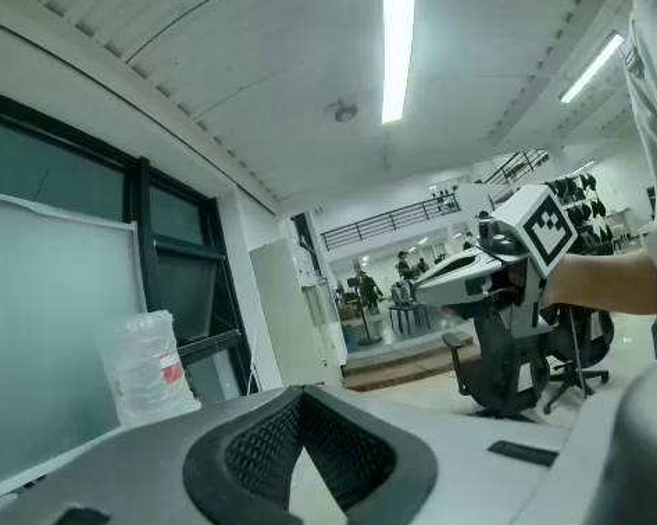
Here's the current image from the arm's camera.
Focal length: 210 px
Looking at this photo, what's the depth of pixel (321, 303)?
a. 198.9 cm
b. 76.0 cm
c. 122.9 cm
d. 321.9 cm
a
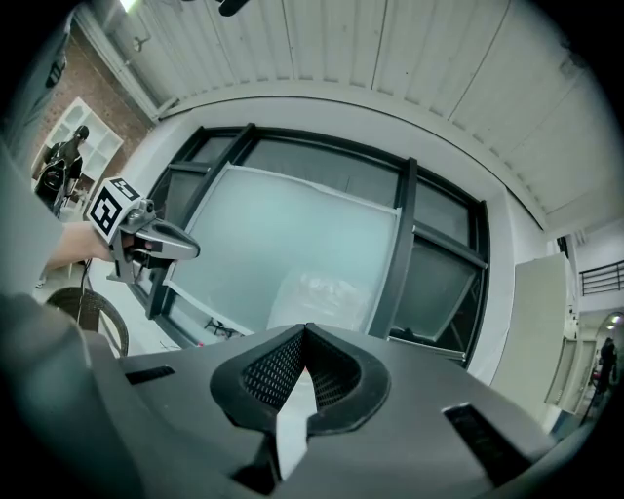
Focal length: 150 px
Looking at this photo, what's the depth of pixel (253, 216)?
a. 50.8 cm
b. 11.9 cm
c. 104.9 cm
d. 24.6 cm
c
